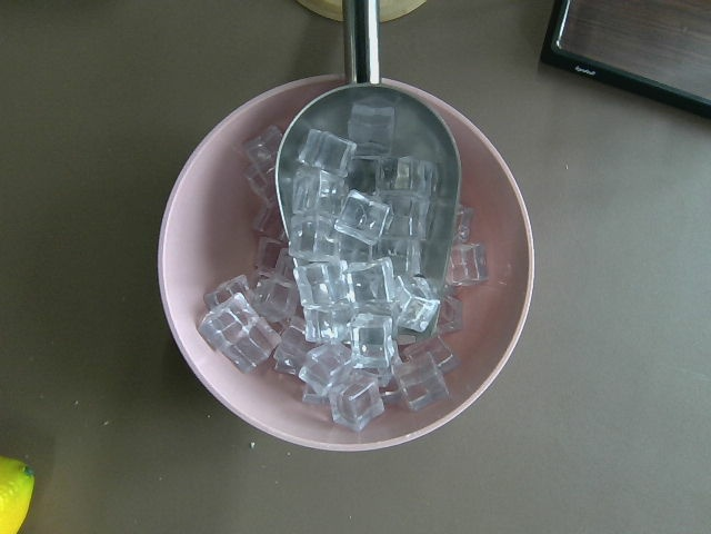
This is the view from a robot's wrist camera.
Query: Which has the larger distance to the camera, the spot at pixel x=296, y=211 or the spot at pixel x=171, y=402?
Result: The spot at pixel x=171, y=402 is deeper.
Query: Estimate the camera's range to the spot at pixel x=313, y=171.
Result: That's 0.282 m.
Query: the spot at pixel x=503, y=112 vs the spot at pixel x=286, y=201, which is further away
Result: It would be the spot at pixel x=503, y=112.
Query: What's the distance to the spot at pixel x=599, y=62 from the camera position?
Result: Its depth is about 0.384 m.
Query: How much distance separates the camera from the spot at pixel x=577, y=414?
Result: That's 0.375 m.
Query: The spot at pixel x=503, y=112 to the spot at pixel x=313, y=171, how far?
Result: It's about 0.182 m.
